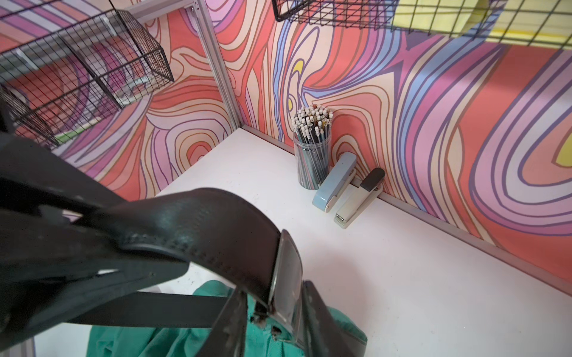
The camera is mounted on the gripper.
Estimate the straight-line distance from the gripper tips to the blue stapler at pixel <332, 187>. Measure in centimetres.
The fingertips are 39.7 centimetres from the blue stapler at pixel <332, 187>.
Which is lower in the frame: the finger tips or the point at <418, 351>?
The point at <418, 351> is lower in the frame.
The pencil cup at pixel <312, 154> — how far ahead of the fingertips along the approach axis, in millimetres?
Looks like 360 millimetres.
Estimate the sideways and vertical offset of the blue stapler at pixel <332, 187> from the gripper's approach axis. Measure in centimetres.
The in-plane displacement from the gripper axis to the blue stapler at pixel <332, 187> amounts to 12.8 centimetres to the right and 14.0 centimetres down.
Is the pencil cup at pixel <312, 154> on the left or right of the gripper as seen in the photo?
Easy: right.
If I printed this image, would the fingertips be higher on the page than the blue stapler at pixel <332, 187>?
No.
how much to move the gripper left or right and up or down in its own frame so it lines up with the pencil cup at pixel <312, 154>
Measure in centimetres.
The sideways and vertical offset from the gripper's axis to the pencil cup at pixel <312, 154> is 7.8 centimetres to the right and 6.7 centimetres down.
